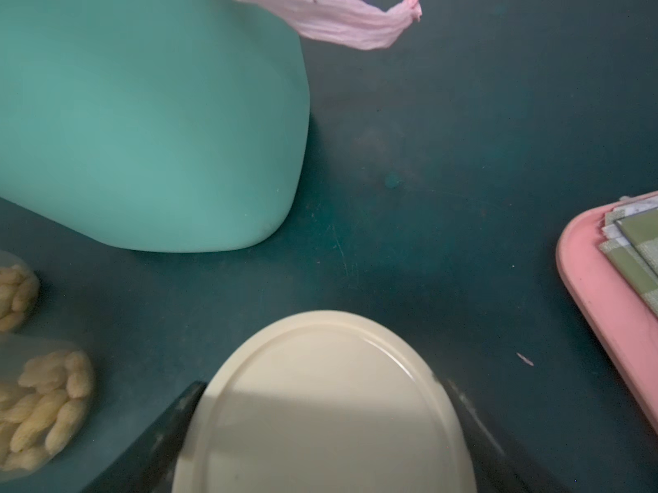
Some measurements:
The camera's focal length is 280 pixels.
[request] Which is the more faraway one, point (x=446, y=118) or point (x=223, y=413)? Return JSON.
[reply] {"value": "point (x=446, y=118)"}
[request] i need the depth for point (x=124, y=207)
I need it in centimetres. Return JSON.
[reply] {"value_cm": 14.9}
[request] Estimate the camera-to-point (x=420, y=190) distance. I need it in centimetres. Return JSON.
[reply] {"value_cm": 21.2}
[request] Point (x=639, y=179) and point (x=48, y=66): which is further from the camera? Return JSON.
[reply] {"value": "point (x=639, y=179)"}
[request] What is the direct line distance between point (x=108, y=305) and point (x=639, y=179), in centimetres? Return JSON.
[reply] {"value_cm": 39.2}
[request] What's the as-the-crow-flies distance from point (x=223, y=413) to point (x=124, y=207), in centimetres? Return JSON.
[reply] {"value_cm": 12.4}
